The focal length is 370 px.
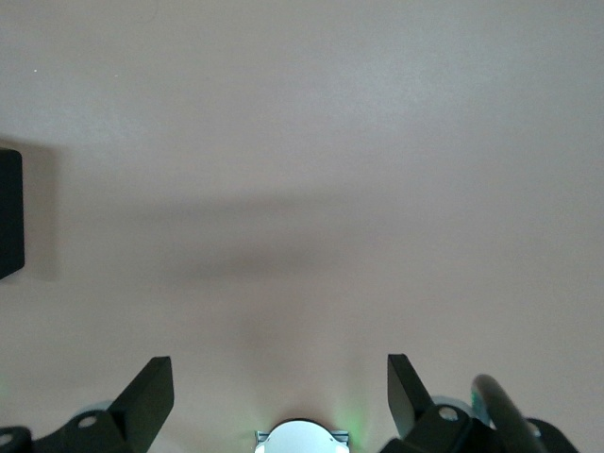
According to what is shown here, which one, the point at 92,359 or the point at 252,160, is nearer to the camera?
the point at 252,160

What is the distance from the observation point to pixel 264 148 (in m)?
0.594

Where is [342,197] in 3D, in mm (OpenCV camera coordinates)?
(62, -50, 603)

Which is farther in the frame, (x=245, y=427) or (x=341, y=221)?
(x=245, y=427)

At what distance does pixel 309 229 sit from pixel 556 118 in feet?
1.358

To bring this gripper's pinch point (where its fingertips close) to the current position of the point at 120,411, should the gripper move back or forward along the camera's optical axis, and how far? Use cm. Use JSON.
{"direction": "back", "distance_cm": 5.0}

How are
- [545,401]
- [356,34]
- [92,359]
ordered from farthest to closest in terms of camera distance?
[92,359] > [545,401] > [356,34]

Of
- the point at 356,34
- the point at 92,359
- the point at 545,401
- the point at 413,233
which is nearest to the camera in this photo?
the point at 356,34

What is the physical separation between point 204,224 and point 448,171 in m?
0.416

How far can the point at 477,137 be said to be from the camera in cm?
56.0

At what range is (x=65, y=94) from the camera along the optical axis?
601 millimetres

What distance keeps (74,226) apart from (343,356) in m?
0.548

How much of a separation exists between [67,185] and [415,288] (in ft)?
2.091

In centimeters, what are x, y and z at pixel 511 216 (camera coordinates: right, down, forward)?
(33.5, -1.8, 58.5)

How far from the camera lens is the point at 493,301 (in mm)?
623

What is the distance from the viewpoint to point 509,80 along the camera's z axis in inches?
21.12

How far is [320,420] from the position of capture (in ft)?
2.353

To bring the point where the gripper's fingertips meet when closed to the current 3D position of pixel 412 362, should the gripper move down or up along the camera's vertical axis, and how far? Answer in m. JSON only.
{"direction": "down", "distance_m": 0.188}

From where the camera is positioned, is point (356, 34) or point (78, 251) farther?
point (78, 251)

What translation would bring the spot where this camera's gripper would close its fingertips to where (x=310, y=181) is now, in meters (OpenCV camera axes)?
(0.022, -0.136, 0.437)

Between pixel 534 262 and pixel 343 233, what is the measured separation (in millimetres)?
319

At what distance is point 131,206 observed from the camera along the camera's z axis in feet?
2.100

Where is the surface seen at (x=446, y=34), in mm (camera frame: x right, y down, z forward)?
(208, -283, 529)

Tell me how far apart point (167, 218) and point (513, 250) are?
590 mm

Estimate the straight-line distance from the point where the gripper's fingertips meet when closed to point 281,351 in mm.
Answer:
550

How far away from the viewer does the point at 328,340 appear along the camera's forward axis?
0.670m

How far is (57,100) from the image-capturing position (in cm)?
60.4
